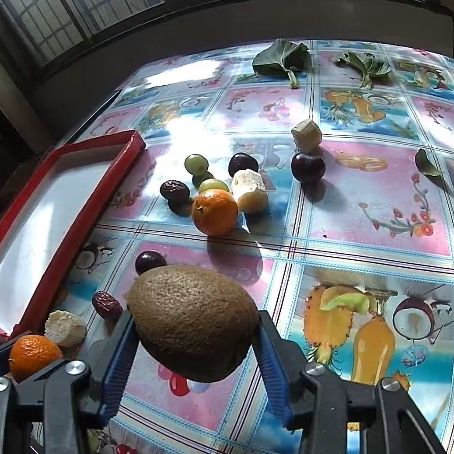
If a printer prints this photo starting from its bottom edge, which of the small orange @ (214, 209) or the brown kiwi gets printed first?
the brown kiwi

If the image is revealed gradually from the bottom up, which of the brown kiwi or the small orange @ (214, 209) appears first?
the brown kiwi

Does the brown kiwi fail to be nearer the lens than the small orange @ (214, 209)?
no

If you ran a tape measure from the lens to each object, which of the small orange @ (214, 209) or the brown kiwi would give the smaller reading?
the brown kiwi

